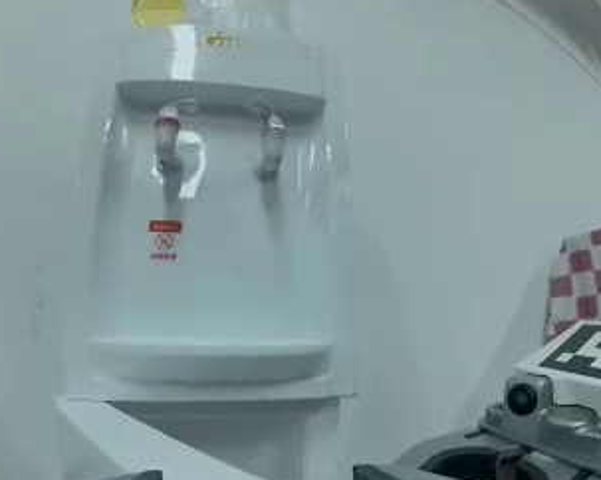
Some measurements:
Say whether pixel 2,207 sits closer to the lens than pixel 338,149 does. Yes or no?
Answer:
no
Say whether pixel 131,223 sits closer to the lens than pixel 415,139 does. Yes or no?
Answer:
yes
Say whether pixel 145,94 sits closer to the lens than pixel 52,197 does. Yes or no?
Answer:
yes
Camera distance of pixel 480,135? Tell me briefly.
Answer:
Pixel 480,135 lies at roughly 893 millimetres from the camera.
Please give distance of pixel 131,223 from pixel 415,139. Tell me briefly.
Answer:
The actual distance between pixel 131,223 and pixel 415,139 is close to 731 millimetres.
